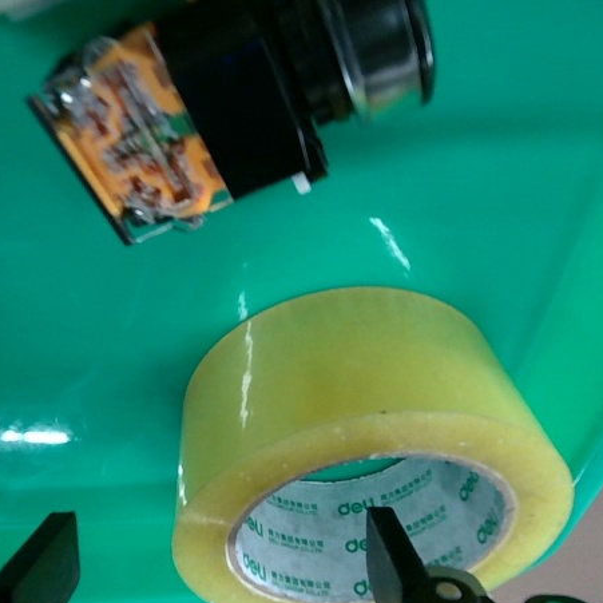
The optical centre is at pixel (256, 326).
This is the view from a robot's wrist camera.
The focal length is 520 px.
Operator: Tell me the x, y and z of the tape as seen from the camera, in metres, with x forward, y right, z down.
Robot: 0.125, 0.023, 0.018
